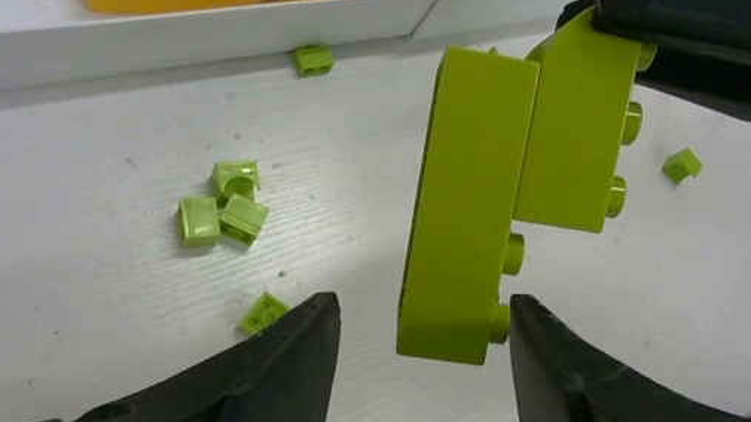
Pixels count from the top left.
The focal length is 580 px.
**Question:** In this picture, how far from the camera is the tiny green brick at [313, 60], in meters?
**Answer:** 0.269

**Question:** How wide do my fingers need to spread to hold the tiny lime-green plastic brick at [198, 211], in meters?
**Answer:** 0.013

**Question:** What's the distance from my viewpoint to the tiny lime-green plastic brick at [198, 211], in meters?
**Answer:** 0.220

